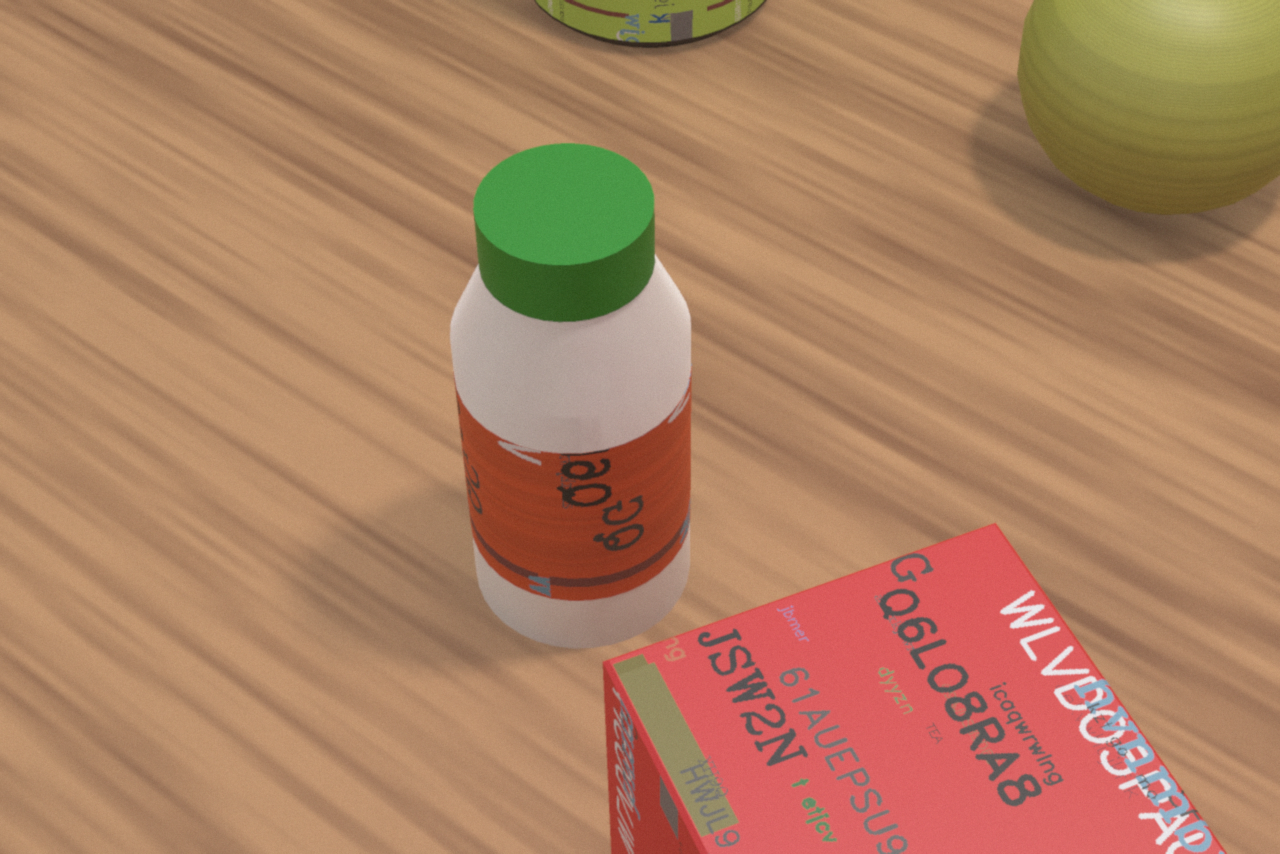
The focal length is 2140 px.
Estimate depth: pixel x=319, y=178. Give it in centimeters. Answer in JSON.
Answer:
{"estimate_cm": 50.2}
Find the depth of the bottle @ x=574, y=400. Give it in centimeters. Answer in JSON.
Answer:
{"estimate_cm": 36.0}
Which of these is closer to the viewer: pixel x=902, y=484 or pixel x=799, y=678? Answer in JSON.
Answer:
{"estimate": "pixel x=799, y=678"}
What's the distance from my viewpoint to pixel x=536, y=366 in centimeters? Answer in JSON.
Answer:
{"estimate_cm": 35.8}
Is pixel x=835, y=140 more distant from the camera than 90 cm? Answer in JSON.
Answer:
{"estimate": false}
